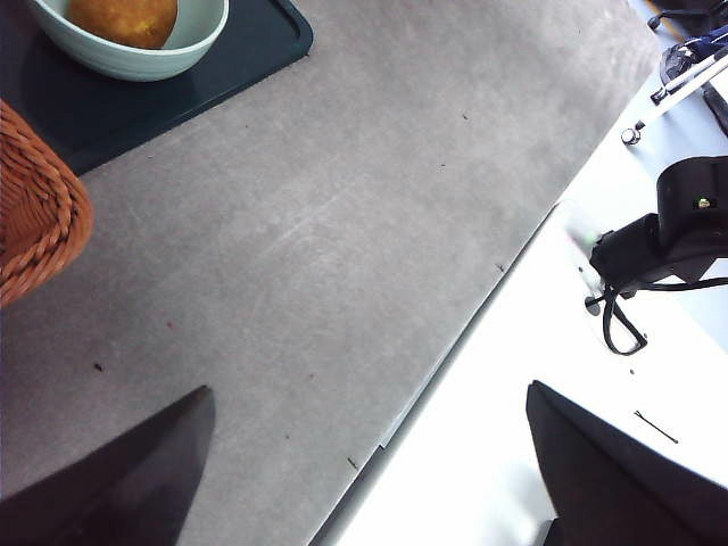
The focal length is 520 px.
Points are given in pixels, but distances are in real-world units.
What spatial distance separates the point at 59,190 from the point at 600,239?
1.552 ft

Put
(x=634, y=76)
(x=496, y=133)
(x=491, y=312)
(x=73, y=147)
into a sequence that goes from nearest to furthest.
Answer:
(x=73, y=147) < (x=491, y=312) < (x=496, y=133) < (x=634, y=76)

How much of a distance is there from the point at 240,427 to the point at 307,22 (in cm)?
34.5

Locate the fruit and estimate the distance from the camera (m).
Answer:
(123, 18), 0.311 m

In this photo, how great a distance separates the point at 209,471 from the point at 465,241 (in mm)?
271

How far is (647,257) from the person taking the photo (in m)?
0.457

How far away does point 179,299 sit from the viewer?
12.27 inches

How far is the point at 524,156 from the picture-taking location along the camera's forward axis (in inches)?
21.01

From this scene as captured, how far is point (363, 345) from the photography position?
1.181ft

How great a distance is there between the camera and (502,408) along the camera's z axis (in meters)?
0.397

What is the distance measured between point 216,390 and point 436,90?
35.4 cm

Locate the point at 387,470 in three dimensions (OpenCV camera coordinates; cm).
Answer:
(0.9, 12.7, 33.4)

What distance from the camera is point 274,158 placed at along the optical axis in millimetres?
383

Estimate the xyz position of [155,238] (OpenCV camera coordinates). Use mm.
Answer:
(-133, -22, 318)

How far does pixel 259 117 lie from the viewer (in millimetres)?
391

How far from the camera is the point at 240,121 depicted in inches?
15.01

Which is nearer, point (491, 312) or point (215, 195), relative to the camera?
point (215, 195)

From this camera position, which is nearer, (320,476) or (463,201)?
(320,476)
